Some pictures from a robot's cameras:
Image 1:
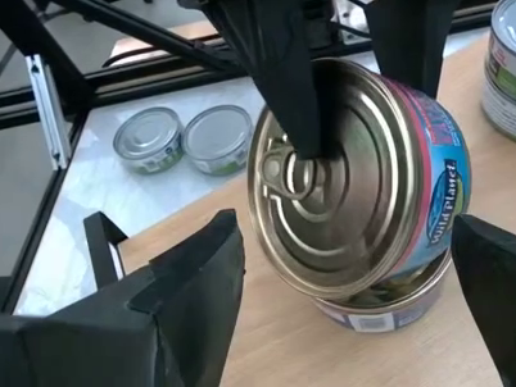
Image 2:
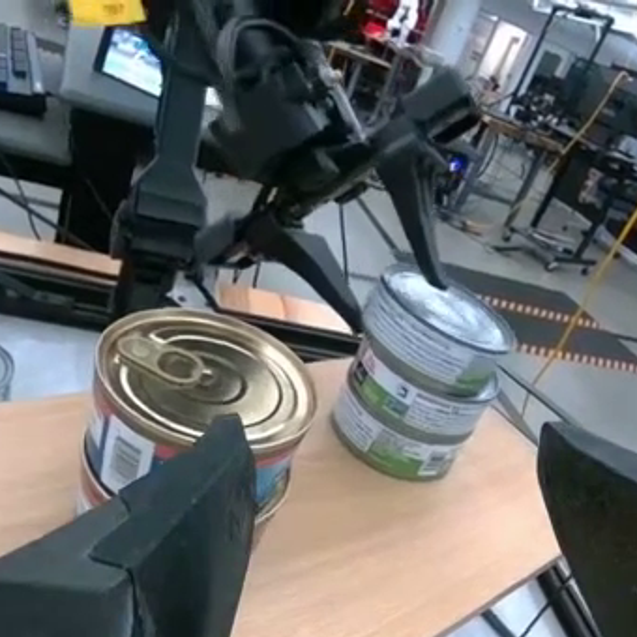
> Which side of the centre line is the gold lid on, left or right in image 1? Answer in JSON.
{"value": "right"}
